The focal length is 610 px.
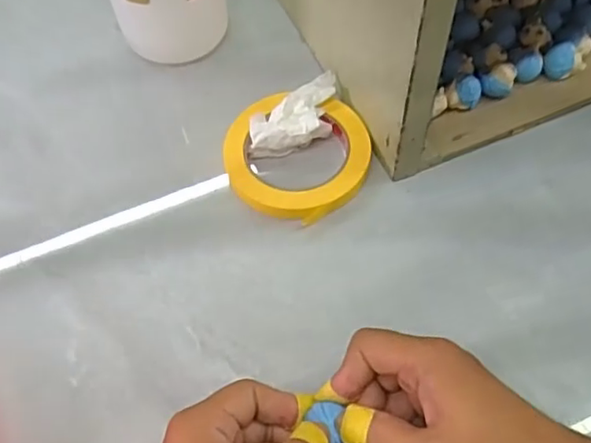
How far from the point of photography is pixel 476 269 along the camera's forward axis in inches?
16.49

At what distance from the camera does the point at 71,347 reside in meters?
0.409

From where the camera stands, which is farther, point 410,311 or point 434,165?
point 434,165

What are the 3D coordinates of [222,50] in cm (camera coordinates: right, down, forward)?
(-6.4, -15.0, 53.7)

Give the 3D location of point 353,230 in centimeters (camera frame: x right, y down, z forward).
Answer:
(4.2, 0.6, 43.8)

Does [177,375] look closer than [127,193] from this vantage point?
Yes

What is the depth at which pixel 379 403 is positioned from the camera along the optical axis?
349mm

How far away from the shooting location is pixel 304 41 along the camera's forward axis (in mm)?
538

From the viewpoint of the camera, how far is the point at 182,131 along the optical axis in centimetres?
49.9

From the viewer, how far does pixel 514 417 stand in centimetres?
29.7

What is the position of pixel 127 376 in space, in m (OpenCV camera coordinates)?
(-0.109, 0.101, 0.396)

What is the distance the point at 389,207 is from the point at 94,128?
249mm

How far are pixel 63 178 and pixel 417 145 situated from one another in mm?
275

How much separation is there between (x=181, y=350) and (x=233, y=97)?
0.223 m

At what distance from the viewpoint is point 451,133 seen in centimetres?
46.6

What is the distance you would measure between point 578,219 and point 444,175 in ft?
0.324

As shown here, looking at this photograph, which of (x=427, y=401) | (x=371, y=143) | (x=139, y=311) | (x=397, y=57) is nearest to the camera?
(x=427, y=401)

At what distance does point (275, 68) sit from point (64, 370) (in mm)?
297

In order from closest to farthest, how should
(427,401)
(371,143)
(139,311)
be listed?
(427,401) → (139,311) → (371,143)

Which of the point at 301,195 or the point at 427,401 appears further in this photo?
the point at 301,195

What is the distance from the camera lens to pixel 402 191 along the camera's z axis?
1.480ft

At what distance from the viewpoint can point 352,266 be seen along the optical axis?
425mm

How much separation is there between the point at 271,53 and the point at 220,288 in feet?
0.738
